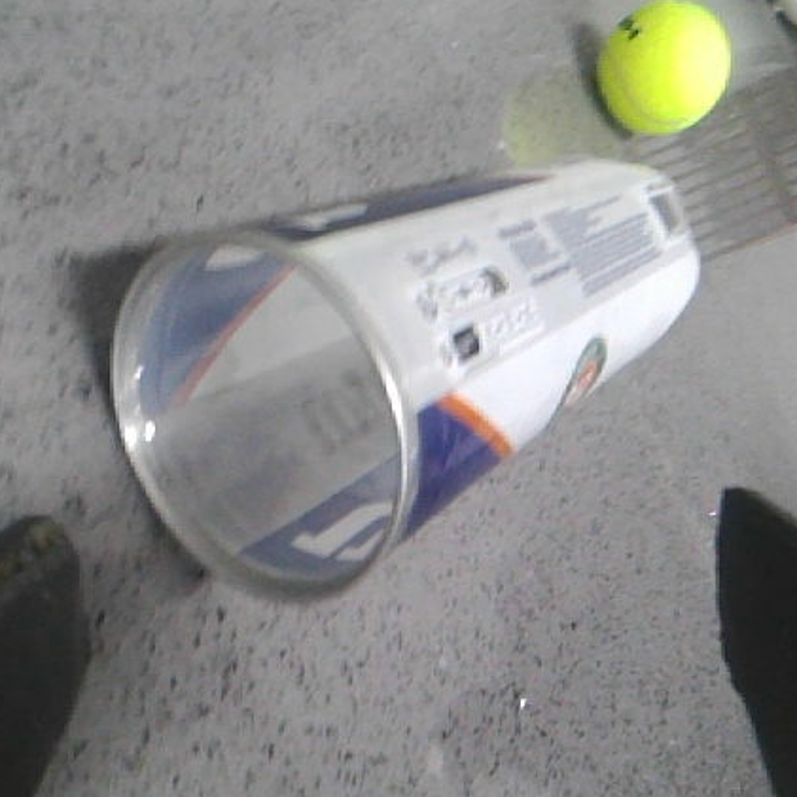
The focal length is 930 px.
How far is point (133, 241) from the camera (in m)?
0.23
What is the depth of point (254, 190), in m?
0.27
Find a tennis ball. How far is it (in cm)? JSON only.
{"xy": [665, 63], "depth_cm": 46.4}
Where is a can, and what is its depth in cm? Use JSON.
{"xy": [493, 332], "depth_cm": 19.4}
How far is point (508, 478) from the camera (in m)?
0.32
